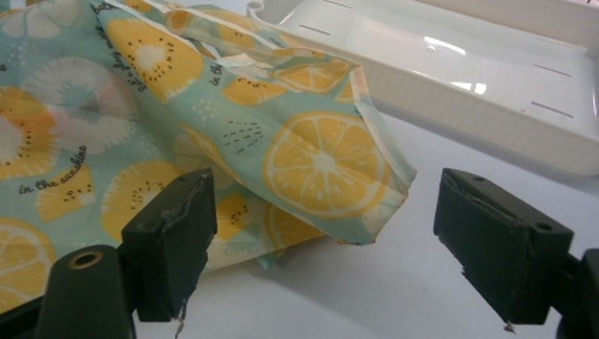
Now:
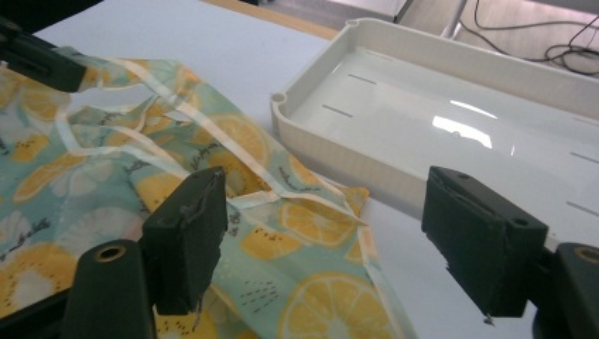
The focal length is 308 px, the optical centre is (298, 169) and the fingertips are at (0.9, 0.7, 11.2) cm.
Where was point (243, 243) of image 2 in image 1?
[225, 91]
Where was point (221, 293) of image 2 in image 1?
[201, 136]
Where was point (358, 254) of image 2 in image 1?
[349, 94]
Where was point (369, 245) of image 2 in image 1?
[360, 84]
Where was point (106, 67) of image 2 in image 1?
out of view
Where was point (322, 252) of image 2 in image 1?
[311, 95]
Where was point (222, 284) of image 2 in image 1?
[203, 126]
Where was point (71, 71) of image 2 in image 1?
out of view
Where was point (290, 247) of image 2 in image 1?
[275, 92]
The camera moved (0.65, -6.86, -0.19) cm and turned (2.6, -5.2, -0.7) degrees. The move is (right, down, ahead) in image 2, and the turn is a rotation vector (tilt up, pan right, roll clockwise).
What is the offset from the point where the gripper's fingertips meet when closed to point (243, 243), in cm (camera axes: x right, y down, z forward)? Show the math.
Match in image 1: (225, 91)
Lens distortion: small
Without the rotation = (225, 91) rotated by (-2.6, 5.2, 0.7) degrees = (255, 106)
Parallax in y = 106 - 243 = -137 px
Pixels from centre = 106 - 169 = -63 px
Depth = (focal length * move down - pixels from centre * move ahead) / parallax = (308 * (-6.86) - (-63) * (-0.19)) / (-137) = (-2112.88 - 11.97) / (-137) = -2124.85 / (-137) = 15.5 cm
Right of the camera = (x - centre x) * depth / focal length = (243 - 298) * 15.5 / 308 = -2.8 cm
Down from the camera = (y - centre y) * depth / focal length = (243 - 169) * 15.5 / 308 = 3.7 cm
Offset = (right, down, depth) - fingertips = (-2.8, 3.7, 15.5) - (0.9, 0.7, 11.2) = (-3.7, 3.0, 4.3) cm
If I closed now, would that point be between the fingertips? no
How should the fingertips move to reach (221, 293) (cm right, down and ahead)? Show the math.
Match in image 1: (201, 136)
Lens distortion: small
Without the rotation = (201, 136) rotated by (-2.6, 5.2, 0.7) degrees = (232, 150)
Parallax in y = 150 - 293 = -143 px
Pixels from centre = 150 - 169 = -19 px
Depth = (focal length * move down - pixels from centre * move ahead) / parallax = (308 * (-6.86) - (-19) * (-0.19)) / (-143) = (-2112.88 - 3.61) / (-143) = -2116.49 / (-143) = 14.8 cm
Right of the camera = (x - centre x) * depth / focal length = (221 - 298) * 14.8 / 308 = -3.7 cm
Down from the camera = (y - centre y) * depth / focal length = (293 - 169) * 14.8 / 308 = 6.0 cm
Offset = (right, down, depth) - fingertips = (-3.7, 6.0, 14.8) - (0.9, 0.7, 11.2) = (-4.6, 5.3, 3.6) cm
If I closed now, would that point be between the fingertips? no
